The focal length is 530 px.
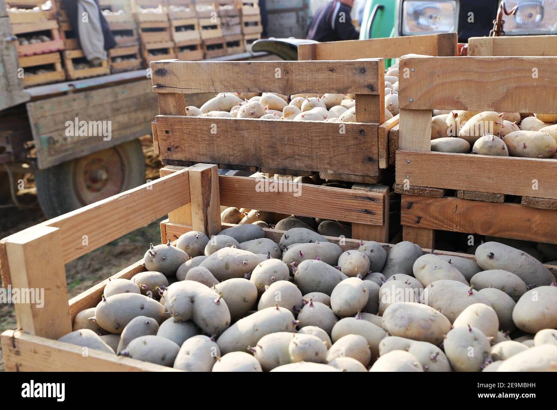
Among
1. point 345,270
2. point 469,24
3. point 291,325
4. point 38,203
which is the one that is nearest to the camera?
point 291,325

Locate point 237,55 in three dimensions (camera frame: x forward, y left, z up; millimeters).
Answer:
(9453, 733, 2653)

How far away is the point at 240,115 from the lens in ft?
10.8

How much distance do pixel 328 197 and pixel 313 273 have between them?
2.05 ft

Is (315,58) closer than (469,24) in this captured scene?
Yes

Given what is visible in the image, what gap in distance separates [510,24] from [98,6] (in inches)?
190

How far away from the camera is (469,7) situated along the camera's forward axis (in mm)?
5844

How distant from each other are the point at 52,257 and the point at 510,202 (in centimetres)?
207

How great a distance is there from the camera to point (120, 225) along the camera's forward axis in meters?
2.58

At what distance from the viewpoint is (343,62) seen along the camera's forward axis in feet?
8.73

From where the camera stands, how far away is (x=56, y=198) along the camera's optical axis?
6465 millimetres

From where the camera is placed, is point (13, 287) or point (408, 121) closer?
point (13, 287)

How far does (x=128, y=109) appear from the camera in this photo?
7102 millimetres

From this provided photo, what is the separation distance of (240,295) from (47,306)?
0.75 metres

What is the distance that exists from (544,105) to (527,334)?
99 cm

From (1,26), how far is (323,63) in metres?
4.39

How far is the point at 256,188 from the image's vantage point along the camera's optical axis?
308 cm

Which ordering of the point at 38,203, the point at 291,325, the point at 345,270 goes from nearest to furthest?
the point at 291,325
the point at 345,270
the point at 38,203

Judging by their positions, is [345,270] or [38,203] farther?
[38,203]

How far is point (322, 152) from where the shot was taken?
285 cm

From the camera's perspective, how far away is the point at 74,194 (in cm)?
660

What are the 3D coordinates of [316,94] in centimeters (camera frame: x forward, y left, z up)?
(384, -28, 79)

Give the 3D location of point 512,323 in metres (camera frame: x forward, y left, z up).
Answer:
(2.11, -0.92, -0.47)
